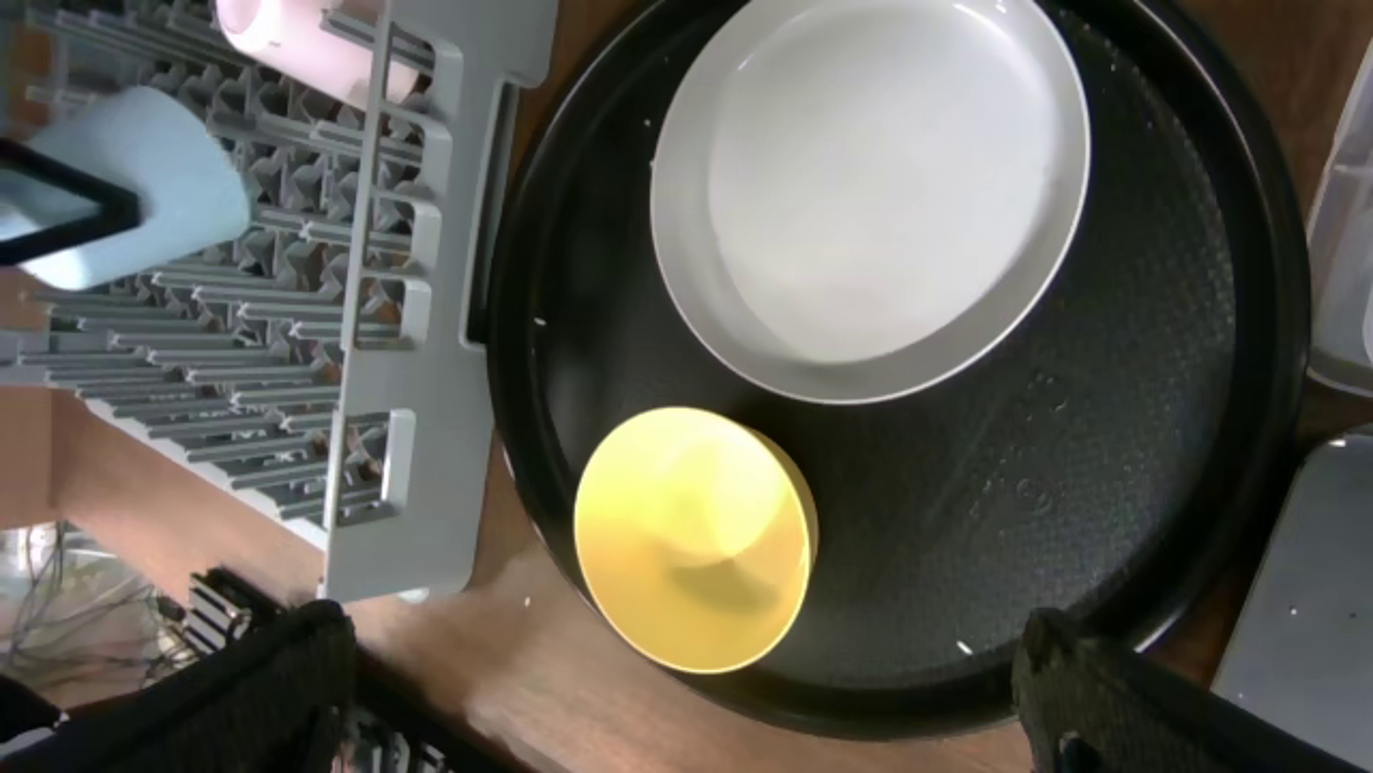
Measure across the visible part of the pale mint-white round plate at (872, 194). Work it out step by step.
Real span ≈ 18.6 cm
Edge pixels: (651, 202), (1082, 202)
Apparent span = 1082 - 651 = 431 px
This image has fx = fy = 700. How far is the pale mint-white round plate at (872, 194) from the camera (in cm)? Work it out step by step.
Depth = focal length × real span / apparent span = 700 × 18.6 / 431 = 30.2 cm
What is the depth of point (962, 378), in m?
0.295
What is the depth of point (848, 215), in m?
0.315
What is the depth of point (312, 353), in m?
0.515
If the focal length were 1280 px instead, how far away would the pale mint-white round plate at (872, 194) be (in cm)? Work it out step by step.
Depth = focal length × real span / apparent span = 1280 × 18.6 / 431 = 55.2 cm
